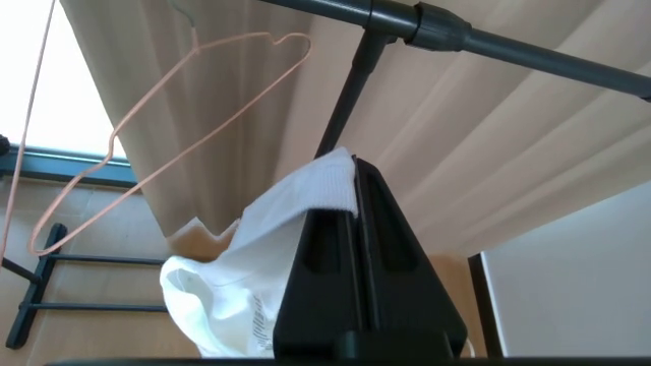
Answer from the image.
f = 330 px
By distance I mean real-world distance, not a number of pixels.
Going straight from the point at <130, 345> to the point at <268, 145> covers 85.1 cm.
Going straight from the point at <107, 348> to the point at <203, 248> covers 43.3 cm.
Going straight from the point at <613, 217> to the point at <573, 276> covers 24.4 cm.
